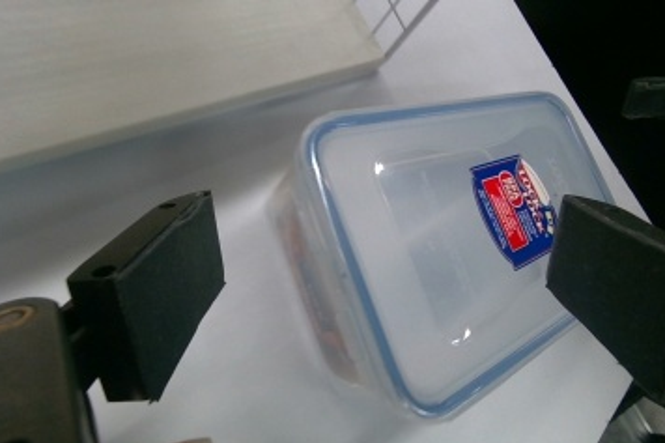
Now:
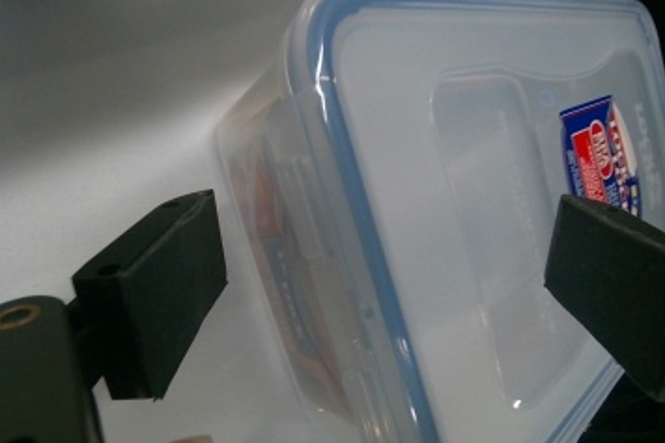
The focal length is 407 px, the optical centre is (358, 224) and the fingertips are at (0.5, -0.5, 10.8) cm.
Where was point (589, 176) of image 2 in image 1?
[500, 205]
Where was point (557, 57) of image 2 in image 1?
[474, 138]
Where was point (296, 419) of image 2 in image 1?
[321, 384]
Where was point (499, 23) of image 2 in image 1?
[427, 125]
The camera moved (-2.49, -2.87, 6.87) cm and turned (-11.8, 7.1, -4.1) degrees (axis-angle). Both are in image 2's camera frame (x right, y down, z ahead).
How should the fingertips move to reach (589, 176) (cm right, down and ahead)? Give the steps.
In image 1: (500, 205)
Lens distortion: small
With the camera's turn undone = (500, 205) rotated by (11.8, -7.1, 4.1) degrees = (453, 130)
Parallax in x = 453 - 589 = -136 px
Pixels from centre = 453 - 358 = 95 px
Depth = (focal length * move right - pixels from centre * move ahead) / parallax = (407 * (-2.49) - 95 * 6.87) / (-136) = (-1013.43 - 652.65) / (-136) = -1666.08 / (-136) = 12.3 cm
Right of the camera = (x - centre x) * depth / focal length = (589 - 358) * 12.3 / 407 = 7.0 cm
Down from the camera = (y - centre y) * depth / focal length = (176 - 224) * 12.3 / 407 = -1.5 cm
Offset = (right, down, depth) - fingertips = (7.0, -1.5, 12.3) - (0.5, -0.5, 10.8) = (6.5, -1.0, 1.5) cm
If I closed now, would that point be between the fingertips? no
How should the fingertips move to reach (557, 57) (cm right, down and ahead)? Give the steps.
In image 1: (474, 138)
Lens distortion: small
With the camera's turn undone = (474, 138) rotated by (11.8, -7.1, 4.1) degrees = (436, 56)
Parallax in x = 436 - 557 = -121 px
Pixels from centre = 436 - 358 = 78 px
Depth = (focal length * move right - pixels from centre * move ahead) / parallax = (407 * (-2.49) - 78 * 6.87) / (-121) = (-1013.43 - 535.86) / (-121) = -1549.29 / (-121) = 12.8 cm
Right of the camera = (x - centre x) * depth / focal length = (557 - 358) * 12.8 / 407 = 6.3 cm
Down from the camera = (y - centre y) * depth / focal length = (57 - 224) * 12.8 / 407 = -5.3 cm
Offset = (right, down, depth) - fingertips = (6.3, -5.3, 12.8) - (0.5, -0.5, 10.8) = (5.8, -4.8, 2.0) cm
If I closed now, would that point be between the fingertips? no
